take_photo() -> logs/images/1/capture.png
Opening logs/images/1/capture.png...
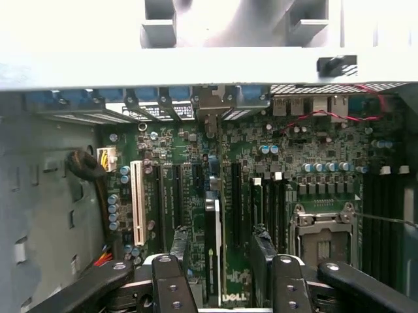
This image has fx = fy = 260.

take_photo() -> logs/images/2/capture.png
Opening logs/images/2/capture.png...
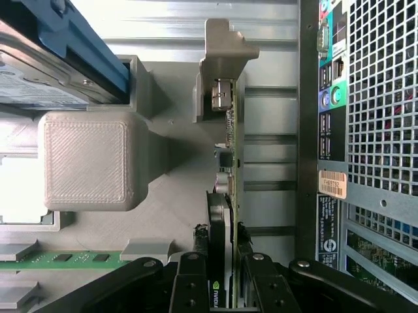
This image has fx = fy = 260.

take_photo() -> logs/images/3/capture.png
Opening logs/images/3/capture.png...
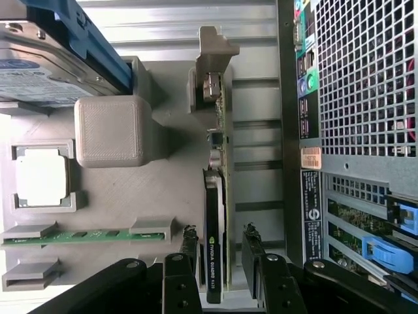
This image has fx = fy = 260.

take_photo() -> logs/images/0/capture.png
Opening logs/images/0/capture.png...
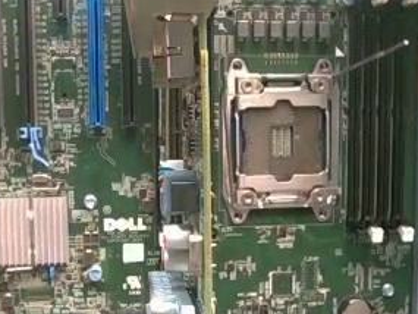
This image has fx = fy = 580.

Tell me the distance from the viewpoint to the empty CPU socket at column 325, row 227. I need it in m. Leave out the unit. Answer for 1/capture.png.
0.274
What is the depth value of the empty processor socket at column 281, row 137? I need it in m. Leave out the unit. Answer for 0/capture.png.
0.373
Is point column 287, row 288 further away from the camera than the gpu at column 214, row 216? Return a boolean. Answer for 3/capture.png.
false
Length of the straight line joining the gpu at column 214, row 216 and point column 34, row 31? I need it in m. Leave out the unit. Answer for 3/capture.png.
0.133
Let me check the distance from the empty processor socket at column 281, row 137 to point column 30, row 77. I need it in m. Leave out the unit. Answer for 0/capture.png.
0.159
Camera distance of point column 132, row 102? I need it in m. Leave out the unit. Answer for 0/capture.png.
0.353
